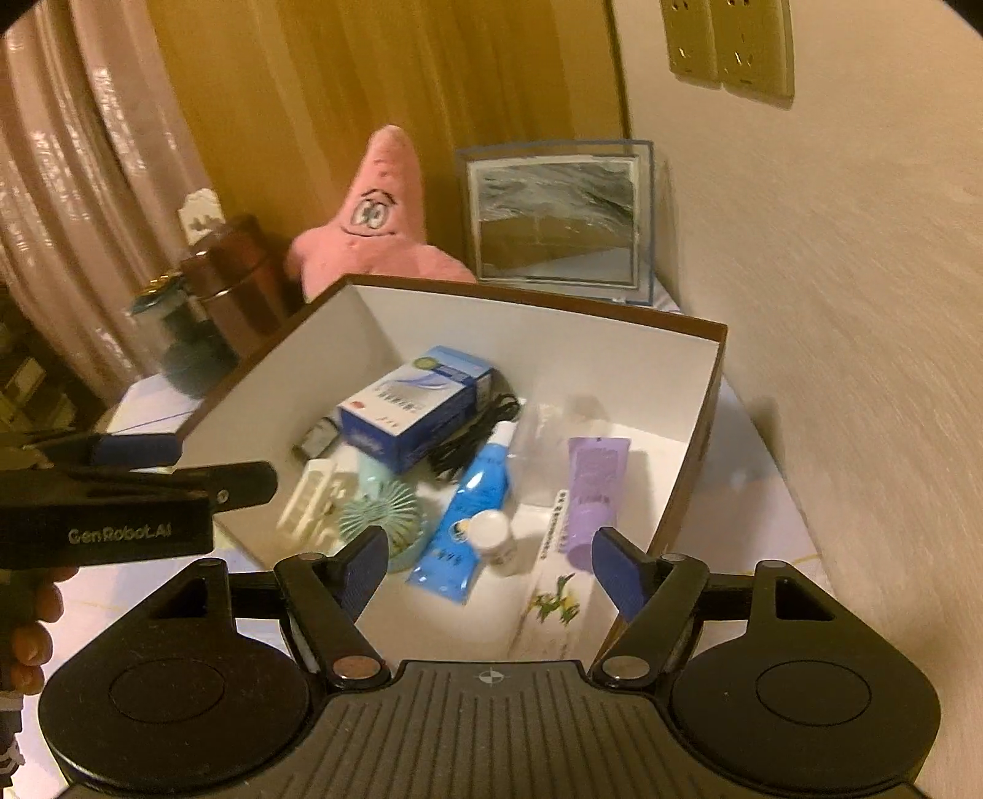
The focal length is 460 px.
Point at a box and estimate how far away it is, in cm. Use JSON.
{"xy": [424, 401], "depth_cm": 34.4}
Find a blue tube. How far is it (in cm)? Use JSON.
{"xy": [445, 570], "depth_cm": 30.4}
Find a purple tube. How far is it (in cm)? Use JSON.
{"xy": [599, 461], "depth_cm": 29.7}
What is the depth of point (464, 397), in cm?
36.3
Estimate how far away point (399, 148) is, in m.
0.394
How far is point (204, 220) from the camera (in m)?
0.915
